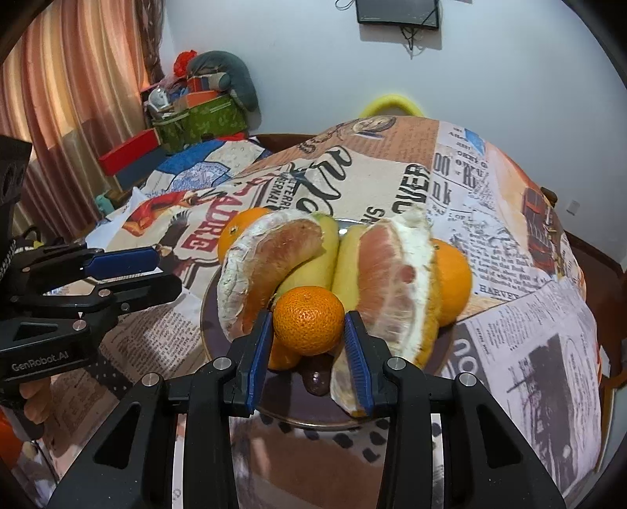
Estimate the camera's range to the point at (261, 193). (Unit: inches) 11.9 in
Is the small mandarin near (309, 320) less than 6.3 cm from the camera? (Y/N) N
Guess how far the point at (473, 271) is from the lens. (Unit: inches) 7.8 in
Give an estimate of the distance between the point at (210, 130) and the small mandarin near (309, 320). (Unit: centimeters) 151.9 cm
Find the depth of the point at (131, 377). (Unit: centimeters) 14.3 cm
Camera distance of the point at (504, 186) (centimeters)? 31.2 cm
